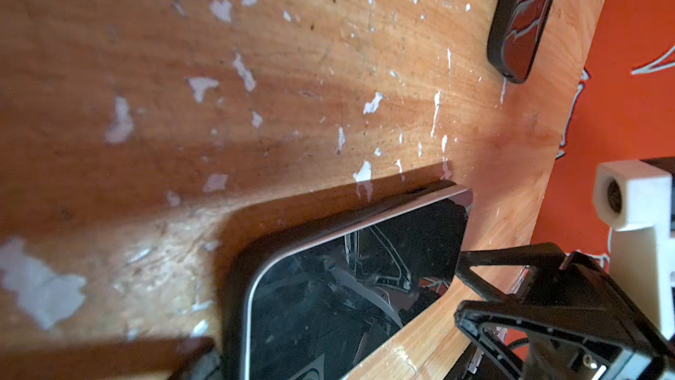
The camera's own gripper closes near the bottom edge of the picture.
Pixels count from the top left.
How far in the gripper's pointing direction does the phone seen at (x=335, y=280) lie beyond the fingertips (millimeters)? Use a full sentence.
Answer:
Ignoring sideways offset, the phone seen at (x=335, y=280) is ahead of the fingertips along the gripper's axis by 24 millimeters.
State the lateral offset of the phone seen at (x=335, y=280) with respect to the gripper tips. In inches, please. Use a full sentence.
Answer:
To be in line with the phone seen at (x=335, y=280), the fingertips should slide 0.4 inches left.
